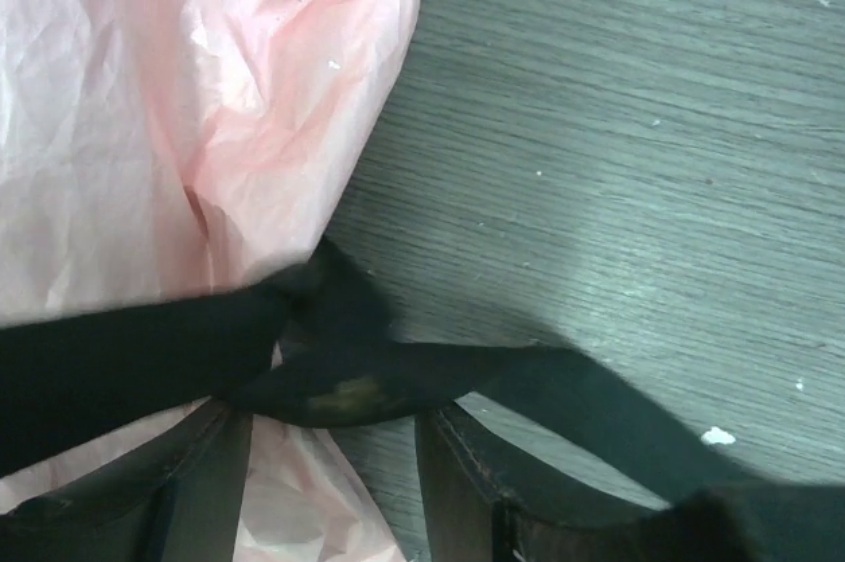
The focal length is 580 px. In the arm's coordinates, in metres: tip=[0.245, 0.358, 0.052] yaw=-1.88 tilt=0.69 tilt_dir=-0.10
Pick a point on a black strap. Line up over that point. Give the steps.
Black strap: pixel (179, 356)
Going straight down, the gripper lands at: (334, 392)
Gap right in the image ≈ -0.030 m
Gap up in the image ≈ 0.016 m
Image right, in the arm's axes = (cos(yaw), sin(yaw)) = (cos(-1.88), sin(-1.88)) = (-0.304, -0.953)
Image up, in the arm's axes = (-sin(yaw), cos(yaw)) = (0.953, -0.304)
Move = gap right × image right + gap up × image up = -0.030 × (-0.304, -0.953) + 0.016 × (0.953, -0.304) = (0.024, 0.024) m
Goal = tip + move = (0.245, 0.358) + (0.024, 0.024) = (0.269, 0.382) m
Length of the move = √(0.024² + 0.024²) = 0.034 m
Lined up before moving (within 0.02 m)? 0.034 ≥ 0.02, so no
